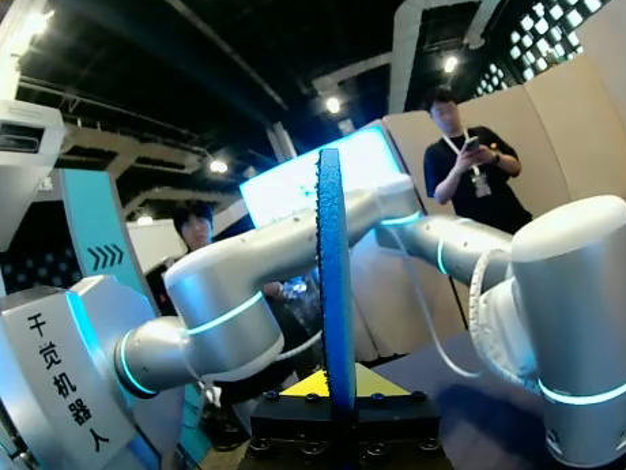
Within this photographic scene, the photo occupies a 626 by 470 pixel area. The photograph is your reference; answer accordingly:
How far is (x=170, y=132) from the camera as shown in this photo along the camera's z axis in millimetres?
4484

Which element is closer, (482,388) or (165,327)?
(165,327)

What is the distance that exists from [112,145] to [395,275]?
471.6 centimetres

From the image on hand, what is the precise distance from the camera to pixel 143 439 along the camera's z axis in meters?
0.334

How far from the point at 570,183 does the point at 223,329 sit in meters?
2.779

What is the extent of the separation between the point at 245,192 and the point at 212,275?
167.1 centimetres

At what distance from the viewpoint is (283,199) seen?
1.927m

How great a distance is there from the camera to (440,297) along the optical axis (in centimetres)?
186.6

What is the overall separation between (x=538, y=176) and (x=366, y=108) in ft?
14.781

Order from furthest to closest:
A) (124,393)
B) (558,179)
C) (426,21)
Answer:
1. (426,21)
2. (558,179)
3. (124,393)

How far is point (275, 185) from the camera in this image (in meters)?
1.931

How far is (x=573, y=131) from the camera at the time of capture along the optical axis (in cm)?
149.8

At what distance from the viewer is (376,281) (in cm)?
203.2

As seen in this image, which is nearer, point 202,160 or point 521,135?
point 521,135

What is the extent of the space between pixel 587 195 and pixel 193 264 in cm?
275.1

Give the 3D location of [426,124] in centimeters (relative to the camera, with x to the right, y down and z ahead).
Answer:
(80.3, -82.4, 187.2)

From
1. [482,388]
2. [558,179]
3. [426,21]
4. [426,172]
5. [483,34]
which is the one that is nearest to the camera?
[482,388]

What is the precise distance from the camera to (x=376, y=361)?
2.317 m

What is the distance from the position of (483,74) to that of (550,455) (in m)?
6.558

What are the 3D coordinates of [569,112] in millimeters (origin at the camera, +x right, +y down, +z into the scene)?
(2010, -1080, 1461)

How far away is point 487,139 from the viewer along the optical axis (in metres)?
1.345

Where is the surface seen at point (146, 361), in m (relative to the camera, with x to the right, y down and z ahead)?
(-0.269, 0.189, 0.364)

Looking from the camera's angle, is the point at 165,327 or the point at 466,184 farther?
the point at 466,184
